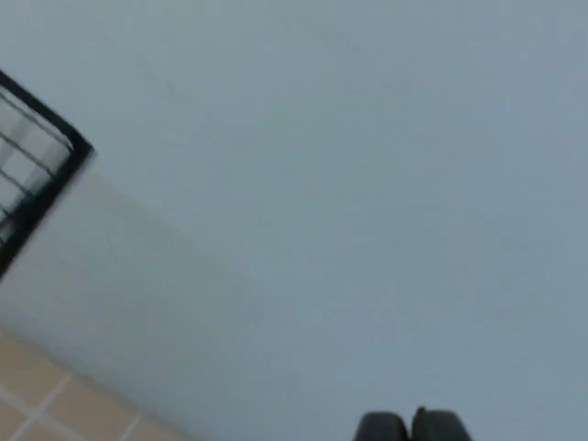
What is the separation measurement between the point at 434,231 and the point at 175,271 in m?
0.157

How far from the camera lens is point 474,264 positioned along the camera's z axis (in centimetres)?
44.3

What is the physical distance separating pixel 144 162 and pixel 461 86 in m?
0.173

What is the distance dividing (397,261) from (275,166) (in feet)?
0.277

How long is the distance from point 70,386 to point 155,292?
0.306 feet

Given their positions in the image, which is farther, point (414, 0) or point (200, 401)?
point (200, 401)

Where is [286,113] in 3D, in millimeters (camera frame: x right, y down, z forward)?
(-3, -53, 420)

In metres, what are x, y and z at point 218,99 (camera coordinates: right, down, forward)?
(-0.037, -0.060, 0.425)

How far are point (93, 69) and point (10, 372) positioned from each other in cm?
20.4

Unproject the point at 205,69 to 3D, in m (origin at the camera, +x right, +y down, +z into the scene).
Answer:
(-0.043, -0.074, 0.419)

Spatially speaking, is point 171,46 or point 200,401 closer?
point 171,46

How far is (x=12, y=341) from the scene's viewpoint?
0.542 meters

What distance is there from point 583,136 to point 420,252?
106 millimetres

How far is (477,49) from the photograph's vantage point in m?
0.385

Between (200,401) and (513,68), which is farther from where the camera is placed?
(200,401)

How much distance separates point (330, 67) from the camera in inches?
15.86

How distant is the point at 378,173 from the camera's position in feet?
1.400

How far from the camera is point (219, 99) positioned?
1.394ft

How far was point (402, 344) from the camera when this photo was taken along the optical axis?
48.0 centimetres

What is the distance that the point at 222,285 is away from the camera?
490 mm

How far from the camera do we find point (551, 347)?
0.459m
